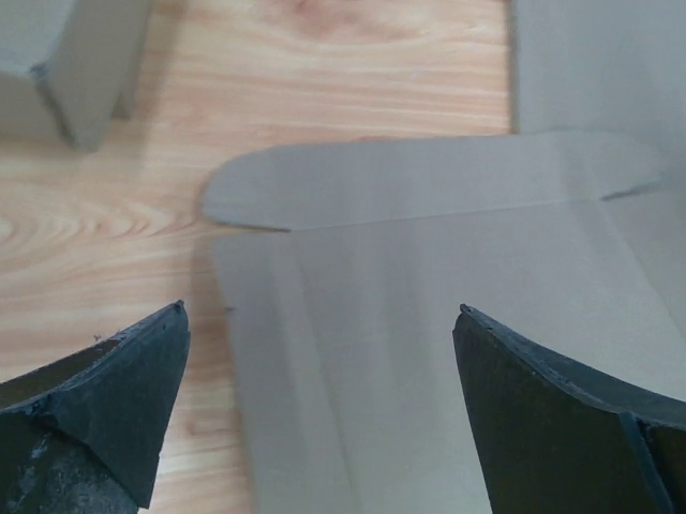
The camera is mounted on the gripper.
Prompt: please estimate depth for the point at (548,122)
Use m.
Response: About 0.379 meters.

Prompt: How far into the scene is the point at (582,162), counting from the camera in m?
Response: That's 0.380 meters.

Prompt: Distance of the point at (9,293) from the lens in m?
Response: Approximately 0.247 meters.

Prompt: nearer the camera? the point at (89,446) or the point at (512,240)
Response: The closer one is the point at (89,446).

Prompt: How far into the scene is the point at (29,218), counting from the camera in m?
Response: Close to 0.259 meters.

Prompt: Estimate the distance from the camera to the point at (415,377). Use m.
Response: It's 0.303 meters away.

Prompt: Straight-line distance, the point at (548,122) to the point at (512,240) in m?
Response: Estimated: 0.109 meters.

